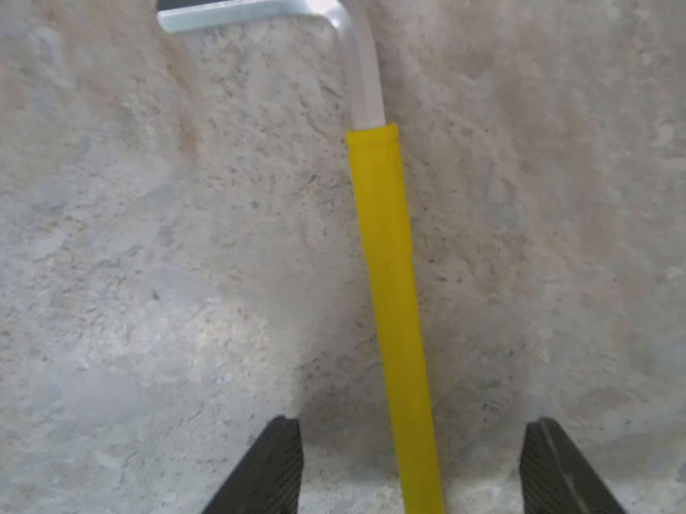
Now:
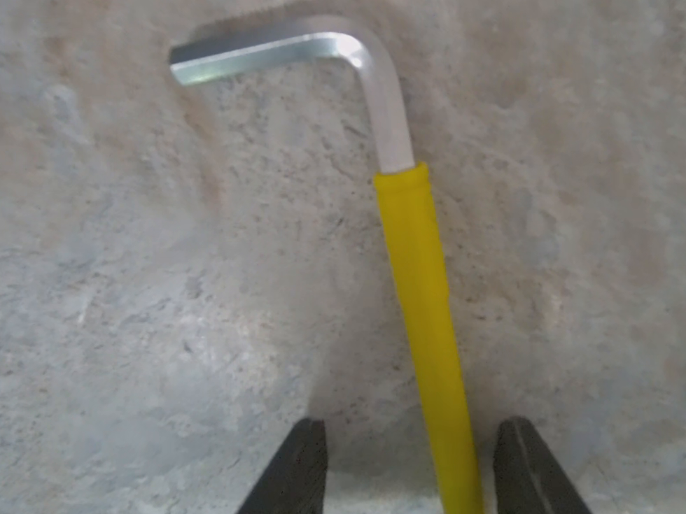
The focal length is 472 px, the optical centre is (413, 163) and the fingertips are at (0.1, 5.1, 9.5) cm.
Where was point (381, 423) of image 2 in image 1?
[342, 380]
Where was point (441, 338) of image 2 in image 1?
[404, 296]
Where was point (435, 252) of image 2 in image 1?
[402, 210]
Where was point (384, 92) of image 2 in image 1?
[360, 53]
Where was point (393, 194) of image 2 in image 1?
[365, 150]
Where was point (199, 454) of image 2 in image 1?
[160, 404]
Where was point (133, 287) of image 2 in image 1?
[105, 233]
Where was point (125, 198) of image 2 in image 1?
[103, 143]
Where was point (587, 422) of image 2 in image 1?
[538, 385]
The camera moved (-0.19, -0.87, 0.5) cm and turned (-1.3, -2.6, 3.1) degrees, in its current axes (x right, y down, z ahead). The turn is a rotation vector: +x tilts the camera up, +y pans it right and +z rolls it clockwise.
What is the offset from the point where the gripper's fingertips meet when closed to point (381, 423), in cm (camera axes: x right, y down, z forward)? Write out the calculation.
Same point in image 1: (342, 380)
Lens distortion: small
Without the rotation = (342, 380) rotated by (1.3, 2.6, -3.1) degrees = (376, 369)
Disparity in y = 369 - 423 = -54 px
Pixels from centre = 369 - 163 = 206 px
Depth = (focal length × move down - pixels from centre × move ahead) / disparity = (472 × (-0.87) - 206 × 0.5) / (-54) = (-410.64 - 103) / (-54) = -513.64 / (-54) = 9.5 cm
Right of the camera ≈ -0.6 cm
Down from the camera ≈ 4.9 cm
Offset = (right, down, depth) - fingertips = (-0.6, 4.9, 9.5) - (0.1, 5.1, 9.5) = (-0.7, -0.2, 0.0) cm
Between the fingers? yes
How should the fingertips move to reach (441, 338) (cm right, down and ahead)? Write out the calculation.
Same point in image 1: (404, 296)
Lens distortion: small
Without the rotation = (404, 296) rotated by (1.3, 2.6, -3.1) degrees = (432, 284)
Disparity in y = 284 - 338 = -54 px
Pixels from centre = 284 - 163 = 121 px
Depth = (focal length × move down - pixels from centre × move ahead) / disparity = (472 × (-0.87) - 121 × 0.5) / (-54) = (-410.64 - 60.5) / (-54) = -471.14 / (-54) = 8.7 cm
Right of the camera ≈ 0.5 cm
Down from the camera ≈ 3.0 cm
Offset = (right, down, depth) - fingertips = (0.5, 3.0, 8.7) - (0.1, 5.1, 9.5) = (0.4, -2.1, -0.8) cm
Between the fingers? no
